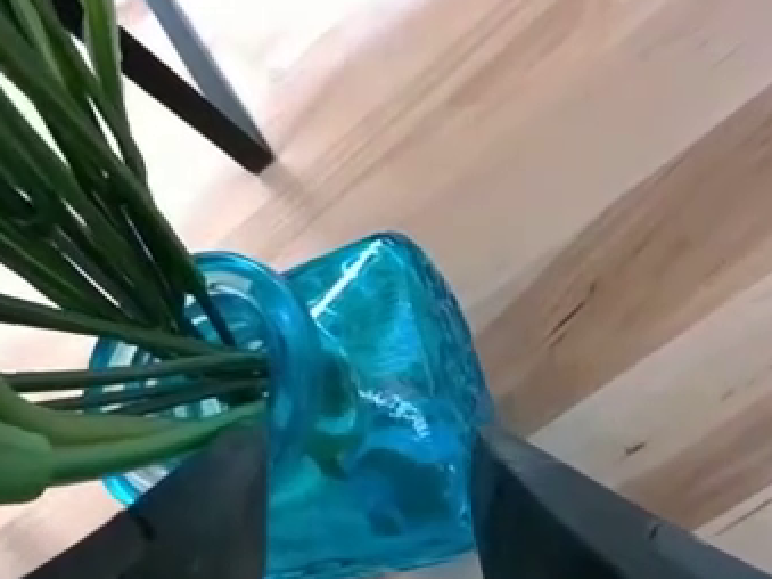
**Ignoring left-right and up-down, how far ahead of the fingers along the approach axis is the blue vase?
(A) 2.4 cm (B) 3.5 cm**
(B)

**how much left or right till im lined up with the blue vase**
Right: 0.3 cm.

